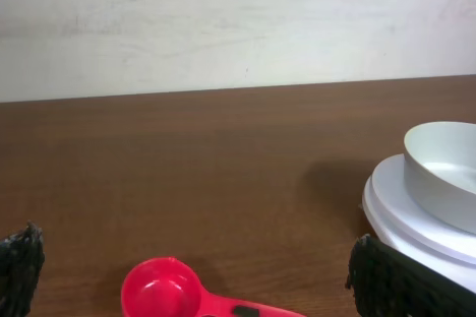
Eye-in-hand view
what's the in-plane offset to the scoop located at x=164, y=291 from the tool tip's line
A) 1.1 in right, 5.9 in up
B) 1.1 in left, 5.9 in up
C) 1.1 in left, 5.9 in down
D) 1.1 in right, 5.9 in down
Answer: C
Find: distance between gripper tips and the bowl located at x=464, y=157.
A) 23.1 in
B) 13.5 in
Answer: B
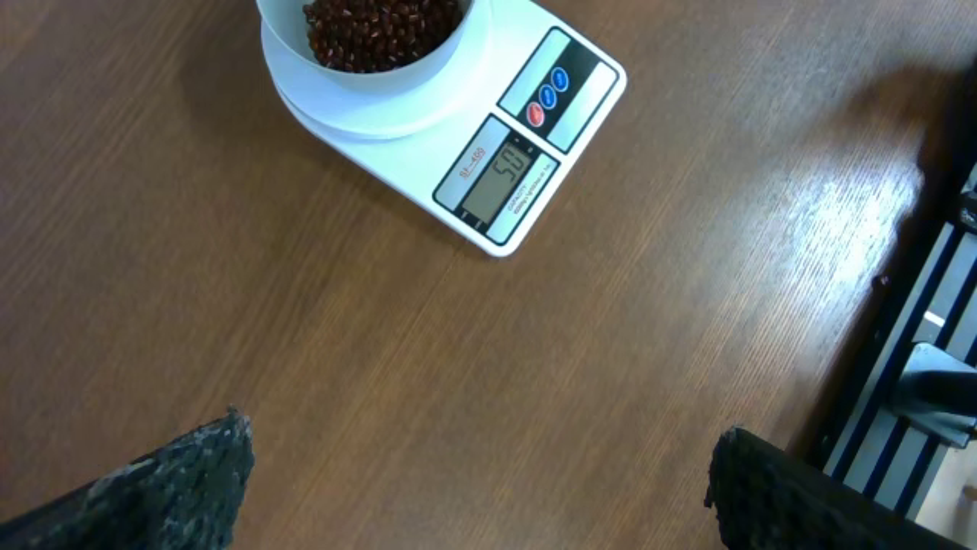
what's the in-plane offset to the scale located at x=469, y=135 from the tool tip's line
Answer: 0.5 in left, 0.5 in up
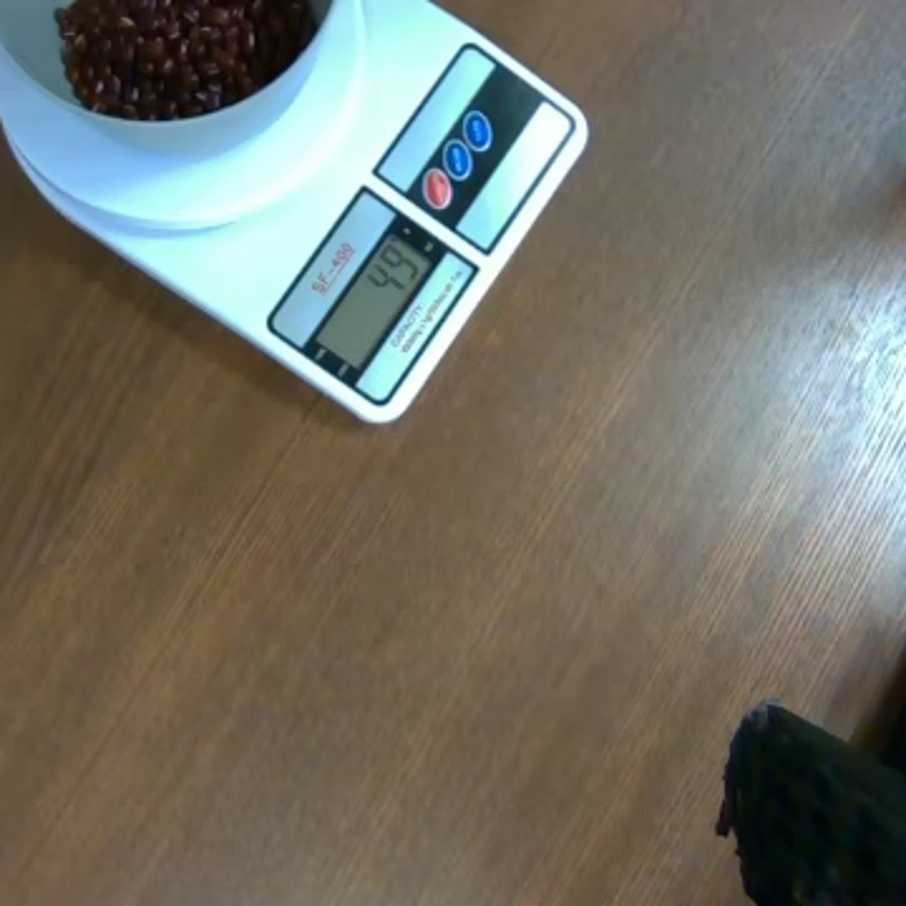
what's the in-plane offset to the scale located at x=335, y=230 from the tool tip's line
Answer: 0.4 in left, 0.4 in up
